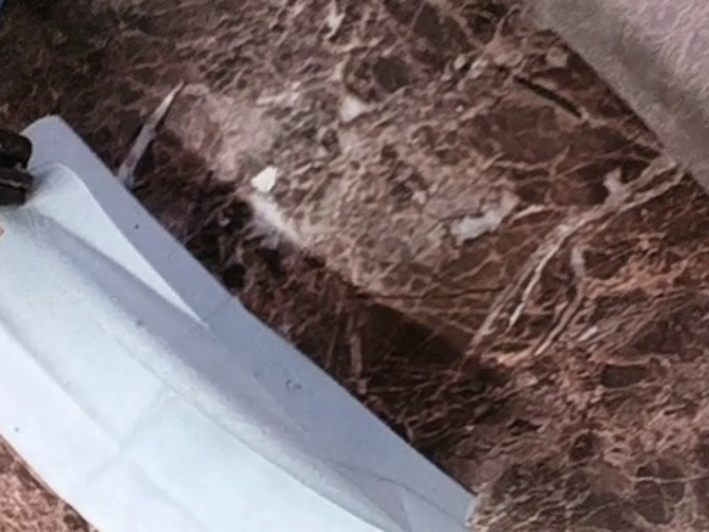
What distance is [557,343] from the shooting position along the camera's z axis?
0.423 ft

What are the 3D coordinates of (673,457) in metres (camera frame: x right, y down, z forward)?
(0.078, 0.048, 0.128)

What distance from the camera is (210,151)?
5.25 inches

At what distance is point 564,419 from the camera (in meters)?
0.131

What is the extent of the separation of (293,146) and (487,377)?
6.7 cm

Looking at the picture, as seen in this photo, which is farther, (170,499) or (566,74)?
(170,499)

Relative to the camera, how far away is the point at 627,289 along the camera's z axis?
126mm

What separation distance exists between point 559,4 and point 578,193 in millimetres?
42

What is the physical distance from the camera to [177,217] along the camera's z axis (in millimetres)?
136

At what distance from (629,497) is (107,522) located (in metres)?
0.139

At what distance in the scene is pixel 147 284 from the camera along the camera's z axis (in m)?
0.112

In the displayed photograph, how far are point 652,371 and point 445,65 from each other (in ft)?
0.279

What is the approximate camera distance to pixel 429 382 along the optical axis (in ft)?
0.437

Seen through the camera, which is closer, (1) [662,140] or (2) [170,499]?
(1) [662,140]

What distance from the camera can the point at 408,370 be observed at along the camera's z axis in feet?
0.438

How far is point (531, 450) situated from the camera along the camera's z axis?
13.2 centimetres

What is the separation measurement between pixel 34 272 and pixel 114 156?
3.8cm

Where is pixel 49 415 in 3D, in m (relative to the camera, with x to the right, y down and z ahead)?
(-0.083, 0.040, 0.146)

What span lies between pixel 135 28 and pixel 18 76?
0.037 m

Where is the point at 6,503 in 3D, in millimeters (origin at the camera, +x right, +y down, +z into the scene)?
(-107, 70, 152)

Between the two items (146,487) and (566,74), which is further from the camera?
(146,487)
